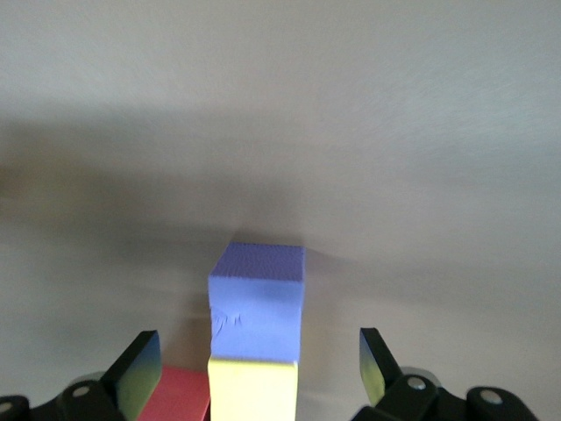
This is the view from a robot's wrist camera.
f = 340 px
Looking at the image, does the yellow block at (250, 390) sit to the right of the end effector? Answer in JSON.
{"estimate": false}
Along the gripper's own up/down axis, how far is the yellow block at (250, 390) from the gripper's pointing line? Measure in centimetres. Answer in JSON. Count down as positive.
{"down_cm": 7.0}
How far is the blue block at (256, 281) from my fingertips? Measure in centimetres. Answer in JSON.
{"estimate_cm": 4.6}
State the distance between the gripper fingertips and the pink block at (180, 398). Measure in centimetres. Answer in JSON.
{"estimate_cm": 16.6}
